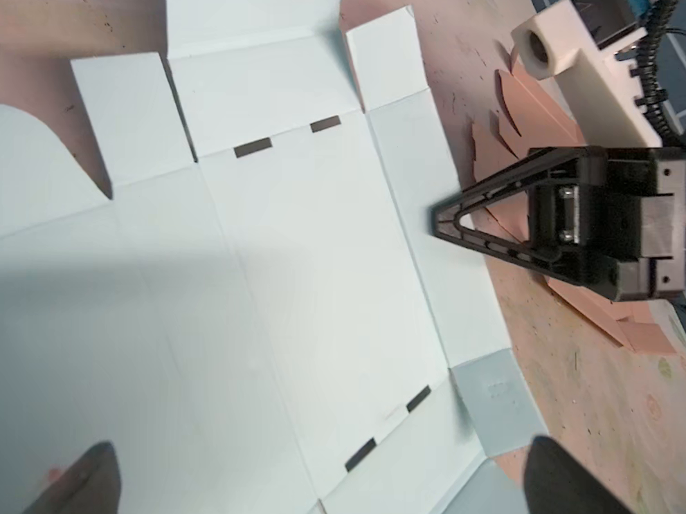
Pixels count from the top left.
the sheet near x=284, y=241 horizontal side vs hand:
left
range to the sheet near x=284, y=241:
219 mm
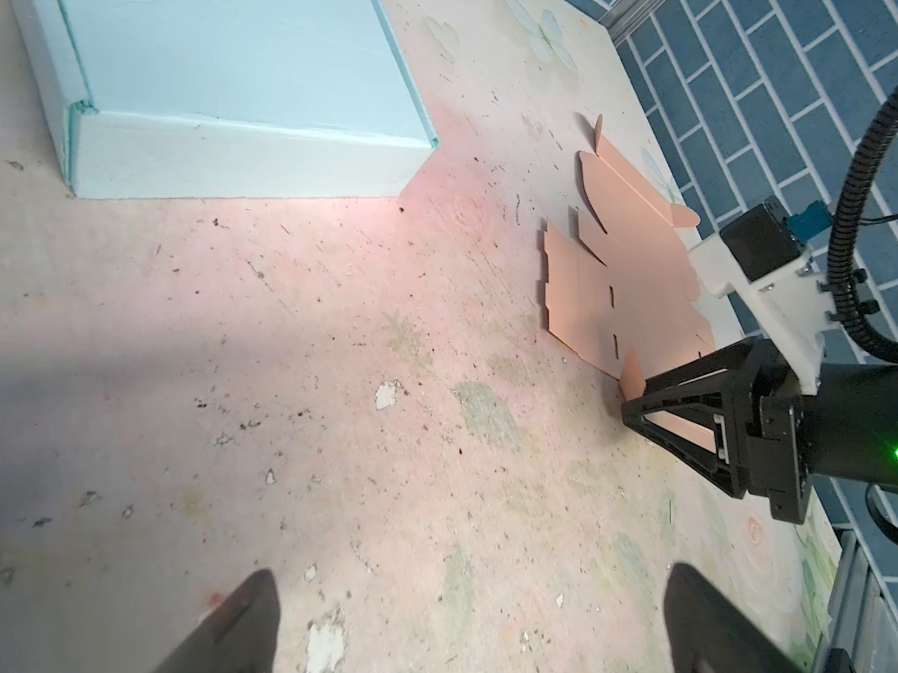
the closed light blue box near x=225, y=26 horizontal side vs hand:
left
range to the closed light blue box:
185 mm
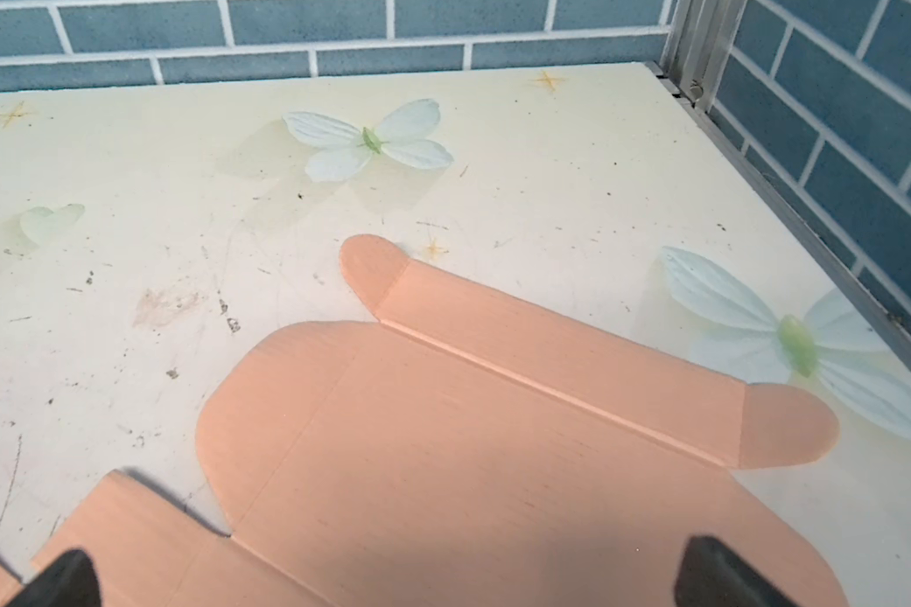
the peach blank near x=434, y=458 horizontal side vs hand:
right
range to the peach blank near x=434, y=458:
215 mm
